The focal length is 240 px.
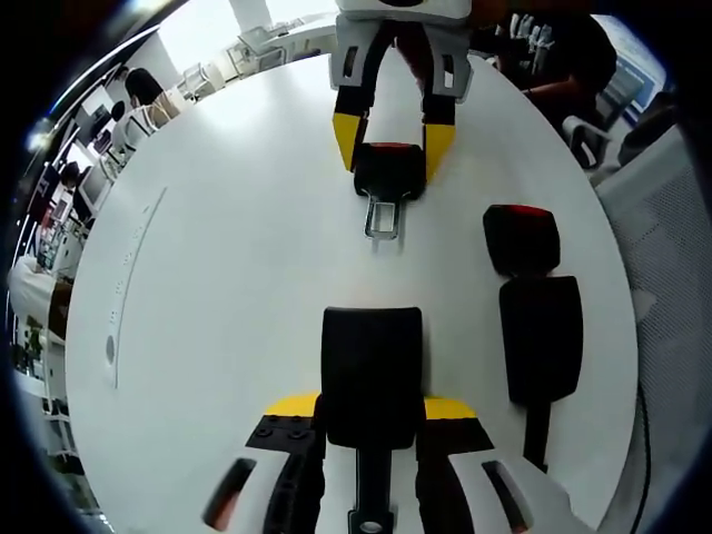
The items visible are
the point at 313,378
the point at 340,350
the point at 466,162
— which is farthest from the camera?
the point at 466,162

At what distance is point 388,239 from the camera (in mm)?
155

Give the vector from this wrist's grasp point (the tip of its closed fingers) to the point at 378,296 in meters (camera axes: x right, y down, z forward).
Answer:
(0.004, -0.050, 0.028)

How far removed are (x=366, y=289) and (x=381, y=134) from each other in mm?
158

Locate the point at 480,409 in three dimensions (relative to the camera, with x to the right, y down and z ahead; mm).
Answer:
(66, 75, 113)

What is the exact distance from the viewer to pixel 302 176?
0.612 feet

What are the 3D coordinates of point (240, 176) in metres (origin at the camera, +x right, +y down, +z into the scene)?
(-0.131, -0.111, 0.202)

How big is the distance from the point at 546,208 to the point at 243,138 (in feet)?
1.138

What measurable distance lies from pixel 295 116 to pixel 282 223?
17.5cm

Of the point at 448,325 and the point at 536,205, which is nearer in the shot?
the point at 448,325

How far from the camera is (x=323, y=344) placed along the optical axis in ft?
0.350

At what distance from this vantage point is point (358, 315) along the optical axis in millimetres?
109

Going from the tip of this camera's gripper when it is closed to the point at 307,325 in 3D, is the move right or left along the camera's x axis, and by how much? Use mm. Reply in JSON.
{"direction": "left", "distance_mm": 40}

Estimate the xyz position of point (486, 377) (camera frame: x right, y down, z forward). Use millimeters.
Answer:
(71, 56, 119)

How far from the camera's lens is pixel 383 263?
150 mm

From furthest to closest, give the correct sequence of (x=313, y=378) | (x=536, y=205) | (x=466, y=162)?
(x=466, y=162) → (x=536, y=205) → (x=313, y=378)

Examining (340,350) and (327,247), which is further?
(327,247)

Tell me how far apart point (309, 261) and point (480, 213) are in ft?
0.420

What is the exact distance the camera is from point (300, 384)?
130 millimetres

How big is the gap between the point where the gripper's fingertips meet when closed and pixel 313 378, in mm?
39

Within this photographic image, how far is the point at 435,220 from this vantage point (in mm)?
157

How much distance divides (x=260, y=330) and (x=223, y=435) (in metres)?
0.089

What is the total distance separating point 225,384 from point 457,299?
0.167 meters

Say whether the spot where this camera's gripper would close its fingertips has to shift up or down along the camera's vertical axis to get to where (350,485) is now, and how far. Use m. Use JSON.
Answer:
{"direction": "down", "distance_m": 0.066}

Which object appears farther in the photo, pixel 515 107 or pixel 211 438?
pixel 515 107

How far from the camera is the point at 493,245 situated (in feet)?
0.436

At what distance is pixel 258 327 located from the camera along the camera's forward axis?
0.476 ft
